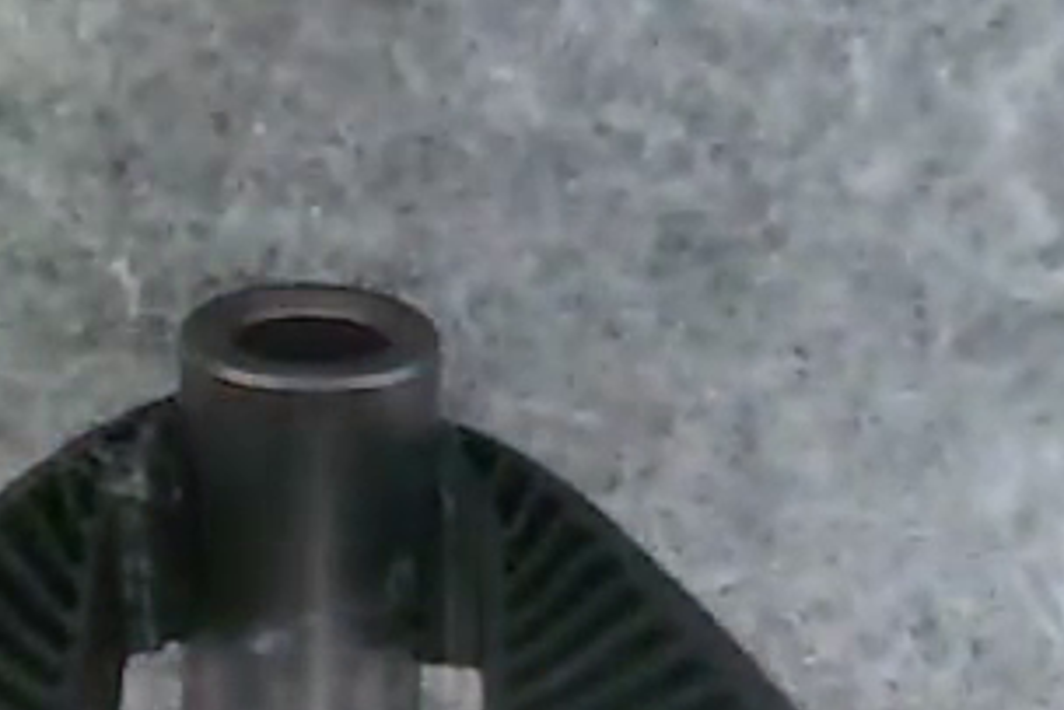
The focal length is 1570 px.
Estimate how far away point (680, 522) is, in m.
0.132
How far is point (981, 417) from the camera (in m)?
0.129
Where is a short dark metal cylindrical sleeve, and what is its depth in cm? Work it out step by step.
Location: (313, 382)
Endpoints: (190, 552), (425, 552)
Apparent size = 425 - 190 = 235 px
Real size ≈ 1.7 cm
Distance = focal length × real size / apparent size = 1570 × 1.7 / 235 = 11.4 cm
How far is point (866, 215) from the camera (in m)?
0.126
